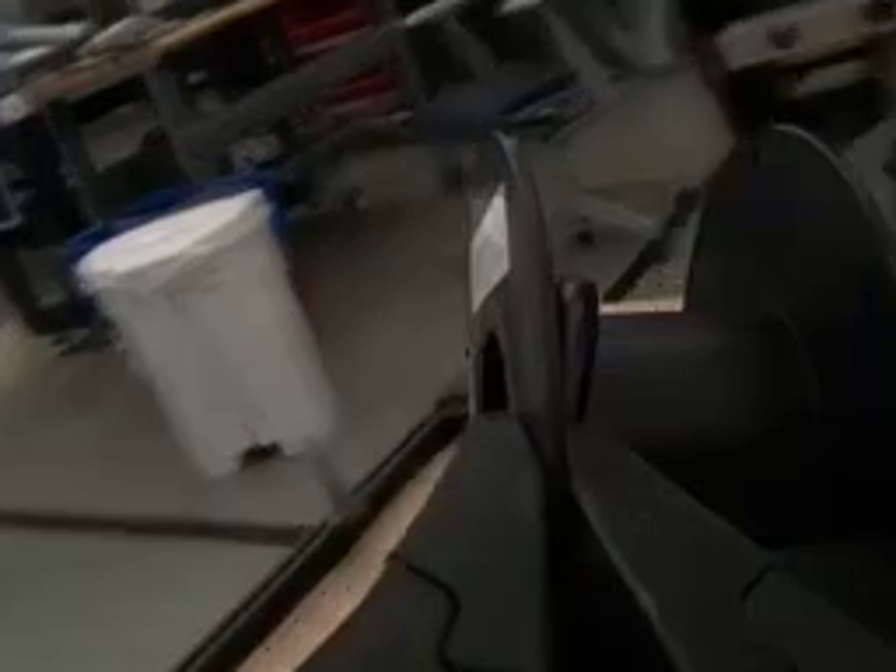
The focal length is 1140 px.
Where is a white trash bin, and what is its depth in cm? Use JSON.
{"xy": [187, 281], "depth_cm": 258.7}
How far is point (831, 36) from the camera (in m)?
0.23
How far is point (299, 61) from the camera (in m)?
3.94
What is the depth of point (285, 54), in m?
3.94
